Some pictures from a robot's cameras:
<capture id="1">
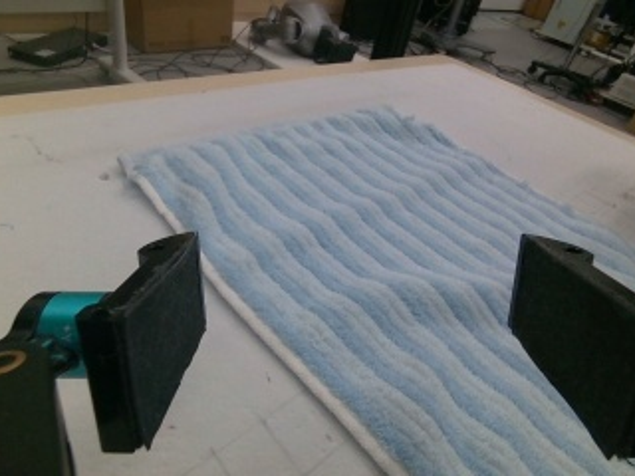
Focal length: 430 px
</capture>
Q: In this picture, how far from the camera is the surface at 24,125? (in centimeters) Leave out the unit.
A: 27.3
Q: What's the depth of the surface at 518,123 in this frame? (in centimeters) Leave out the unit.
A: 45.8
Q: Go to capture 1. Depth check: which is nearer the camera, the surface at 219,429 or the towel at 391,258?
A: surface at 219,429
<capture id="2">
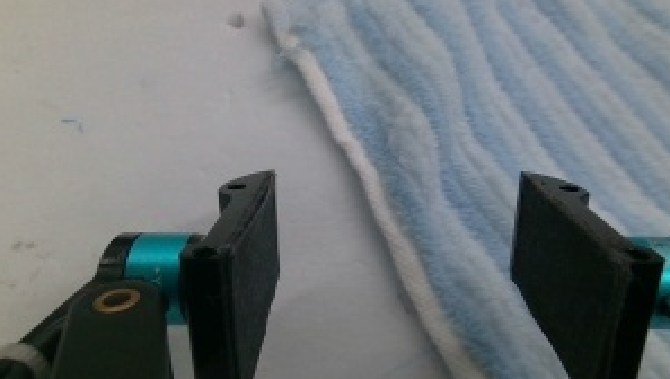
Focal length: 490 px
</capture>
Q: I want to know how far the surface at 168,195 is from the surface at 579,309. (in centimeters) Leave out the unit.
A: 9.6
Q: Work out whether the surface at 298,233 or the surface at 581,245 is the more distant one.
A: surface at 298,233
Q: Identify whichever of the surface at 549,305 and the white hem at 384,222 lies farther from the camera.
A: white hem at 384,222
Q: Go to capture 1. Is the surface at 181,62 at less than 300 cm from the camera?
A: Yes.
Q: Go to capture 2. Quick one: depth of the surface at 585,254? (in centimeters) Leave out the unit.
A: 7.4
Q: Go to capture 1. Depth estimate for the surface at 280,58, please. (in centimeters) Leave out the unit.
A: 234.5
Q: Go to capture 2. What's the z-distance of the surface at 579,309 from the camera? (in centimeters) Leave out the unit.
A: 7.5
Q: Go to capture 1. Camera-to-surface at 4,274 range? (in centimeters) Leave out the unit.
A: 18.2
